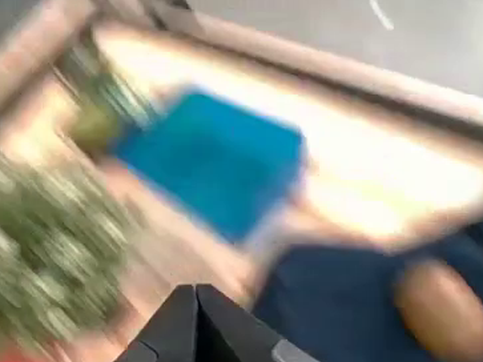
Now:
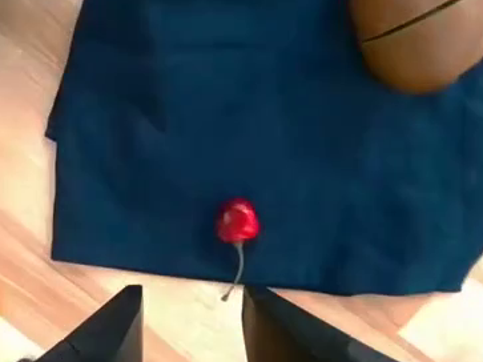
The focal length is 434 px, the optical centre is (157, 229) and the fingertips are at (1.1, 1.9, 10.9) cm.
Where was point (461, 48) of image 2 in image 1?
[465, 335]
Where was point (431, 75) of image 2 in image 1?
[450, 347]
